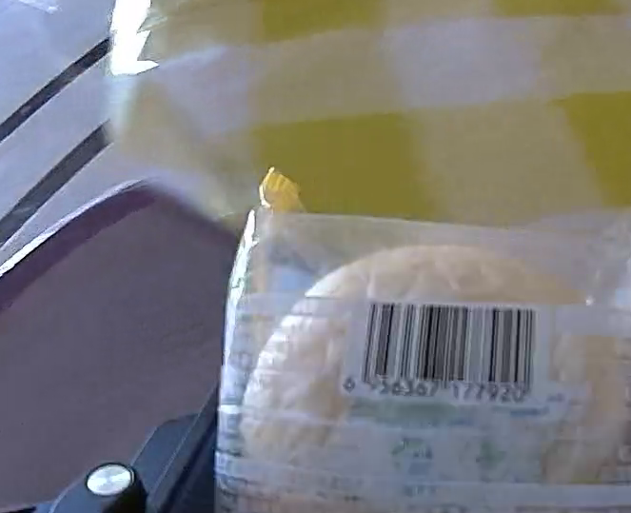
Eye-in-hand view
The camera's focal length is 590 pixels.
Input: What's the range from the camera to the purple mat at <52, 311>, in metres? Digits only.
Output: 0.209
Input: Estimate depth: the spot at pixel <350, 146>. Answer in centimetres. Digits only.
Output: 20.1
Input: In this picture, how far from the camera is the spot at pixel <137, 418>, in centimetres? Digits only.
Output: 18.1
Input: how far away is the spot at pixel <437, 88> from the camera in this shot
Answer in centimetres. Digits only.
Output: 21.3
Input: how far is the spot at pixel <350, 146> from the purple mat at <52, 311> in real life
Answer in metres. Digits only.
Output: 0.128
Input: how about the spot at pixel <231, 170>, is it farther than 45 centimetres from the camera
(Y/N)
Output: N
